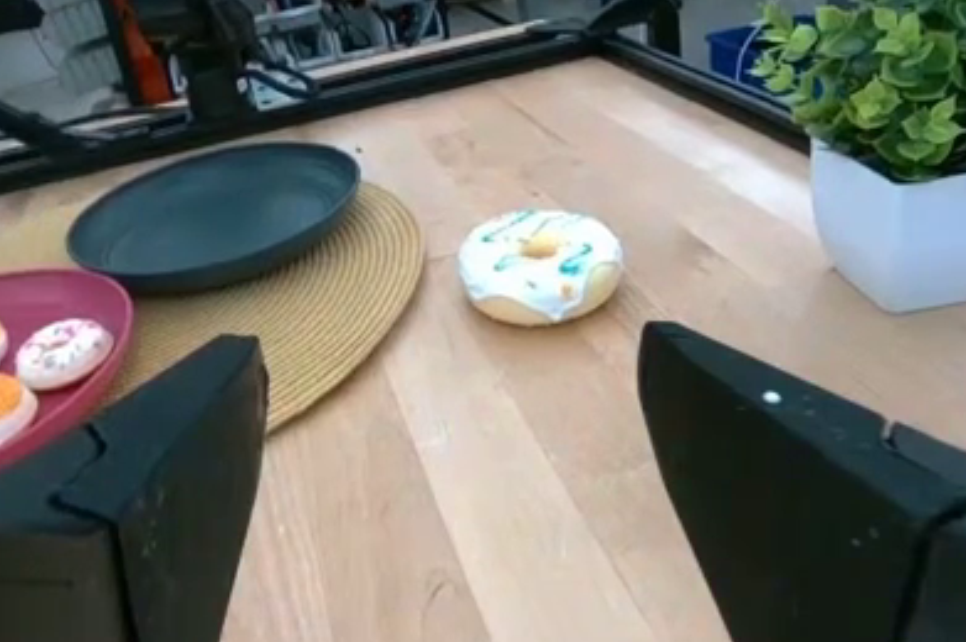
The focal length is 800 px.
how far between the white donut near (539, 262) and the plant near (932, 114)
a) 17 cm
b) 27 cm

a) 17 cm

Tell me which of the plant and the white donut is more distant from the lens.
a) the plant
b) the white donut

b) the white donut

the white donut how wide
a) 16 cm
b) 8 cm

b) 8 cm

